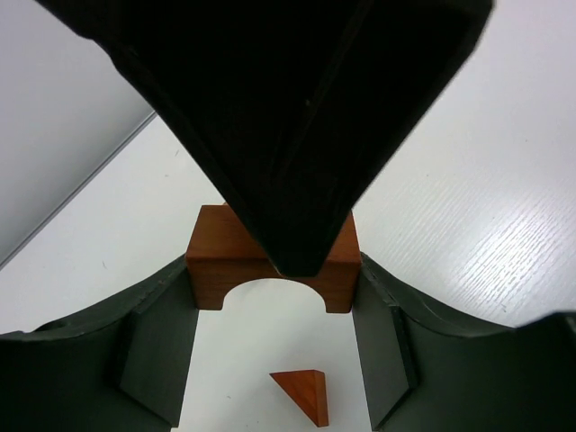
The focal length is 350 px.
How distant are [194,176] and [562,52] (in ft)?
1.495

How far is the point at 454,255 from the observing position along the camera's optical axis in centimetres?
31.5

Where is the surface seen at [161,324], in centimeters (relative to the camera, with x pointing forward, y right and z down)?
(10.1, -3.8, 3.1)

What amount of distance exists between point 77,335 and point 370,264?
0.091 metres

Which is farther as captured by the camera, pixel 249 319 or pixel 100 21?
pixel 249 319

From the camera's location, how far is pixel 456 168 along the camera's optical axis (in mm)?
353

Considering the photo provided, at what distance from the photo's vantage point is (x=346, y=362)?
30.7 centimetres

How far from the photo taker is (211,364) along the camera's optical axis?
13.96 inches

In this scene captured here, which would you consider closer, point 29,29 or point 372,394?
point 372,394

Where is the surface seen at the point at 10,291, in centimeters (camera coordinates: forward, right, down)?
(53.9, -43.4, 11.5)

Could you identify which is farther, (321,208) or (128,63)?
(321,208)

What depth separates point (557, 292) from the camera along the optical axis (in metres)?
0.272

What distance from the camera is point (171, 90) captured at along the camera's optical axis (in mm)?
62

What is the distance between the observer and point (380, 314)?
0.096 metres

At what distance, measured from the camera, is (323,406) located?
0.286 m

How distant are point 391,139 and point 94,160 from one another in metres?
0.693

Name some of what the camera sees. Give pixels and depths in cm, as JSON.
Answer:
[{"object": "reddish-brown arch block", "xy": [217, 261], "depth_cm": 11.9}, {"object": "small reddish-brown triangle", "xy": [306, 392], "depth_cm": 28.1}]

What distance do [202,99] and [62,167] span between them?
67.9 centimetres
